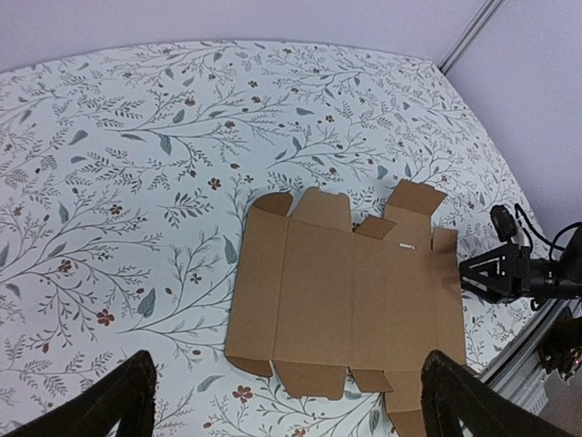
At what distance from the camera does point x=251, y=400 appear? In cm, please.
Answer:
28.0
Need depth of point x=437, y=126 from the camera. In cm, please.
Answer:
60.9
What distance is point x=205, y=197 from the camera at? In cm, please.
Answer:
37.2
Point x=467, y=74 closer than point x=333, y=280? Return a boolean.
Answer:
false
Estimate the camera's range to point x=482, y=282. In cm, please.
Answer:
34.9
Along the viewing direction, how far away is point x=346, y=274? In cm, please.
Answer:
37.8
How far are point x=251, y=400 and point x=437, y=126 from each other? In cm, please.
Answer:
62.5
